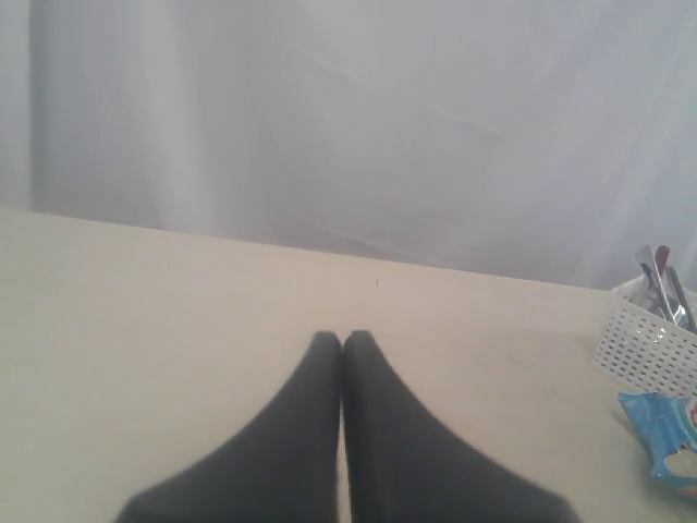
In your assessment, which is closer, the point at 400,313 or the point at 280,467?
the point at 280,467

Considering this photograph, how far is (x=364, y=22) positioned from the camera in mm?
793

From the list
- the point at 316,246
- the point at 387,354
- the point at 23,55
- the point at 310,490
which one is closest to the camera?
the point at 310,490

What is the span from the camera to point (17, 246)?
0.583 metres

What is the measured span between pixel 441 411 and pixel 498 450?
5.7 centimetres

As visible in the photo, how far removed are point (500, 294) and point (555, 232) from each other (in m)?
0.304

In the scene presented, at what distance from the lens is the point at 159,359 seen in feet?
1.527

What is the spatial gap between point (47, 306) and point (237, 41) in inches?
17.82

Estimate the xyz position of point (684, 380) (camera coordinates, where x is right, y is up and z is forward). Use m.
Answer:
(0.344, -0.145, 0.551)

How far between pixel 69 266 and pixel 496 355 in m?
0.475

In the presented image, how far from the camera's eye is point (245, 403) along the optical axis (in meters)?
0.438

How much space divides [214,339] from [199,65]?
433 mm

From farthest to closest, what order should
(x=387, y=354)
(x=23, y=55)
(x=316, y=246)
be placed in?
(x=316, y=246) > (x=23, y=55) > (x=387, y=354)

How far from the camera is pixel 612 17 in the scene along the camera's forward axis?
85.3cm

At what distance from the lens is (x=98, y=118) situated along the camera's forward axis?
2.485 feet

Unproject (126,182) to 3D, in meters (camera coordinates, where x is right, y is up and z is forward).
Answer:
(-0.329, 0.083, 0.808)

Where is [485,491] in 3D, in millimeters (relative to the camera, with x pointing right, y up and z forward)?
(15, -27, 58)

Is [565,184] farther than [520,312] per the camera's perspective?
Yes

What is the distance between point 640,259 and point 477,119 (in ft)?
1.121

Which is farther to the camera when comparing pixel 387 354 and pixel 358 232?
pixel 358 232

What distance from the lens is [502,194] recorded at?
0.962 meters

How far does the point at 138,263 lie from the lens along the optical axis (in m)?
0.613

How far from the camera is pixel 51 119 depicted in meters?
0.747
